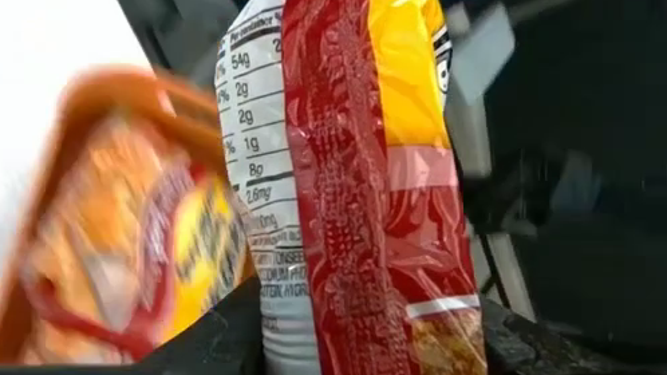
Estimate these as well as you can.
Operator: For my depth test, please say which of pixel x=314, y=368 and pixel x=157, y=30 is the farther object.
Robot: pixel x=157, y=30
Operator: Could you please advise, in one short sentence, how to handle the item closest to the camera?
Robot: Grip the soft, crinkly packet gently so that it isn't crushed or torn.
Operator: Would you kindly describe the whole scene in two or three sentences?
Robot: A shiny red and yellow packet with a white nutrition label fills the middle of the view, close to the camera. Behind it on the left, an orange container with more colourful packaging in it is blurred. The right side of the background is mostly dark, and the upper left corner is bright white.
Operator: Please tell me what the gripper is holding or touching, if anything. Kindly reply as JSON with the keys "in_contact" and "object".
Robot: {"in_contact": true, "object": "red and yellow plastic packet with a white nutrition label"}
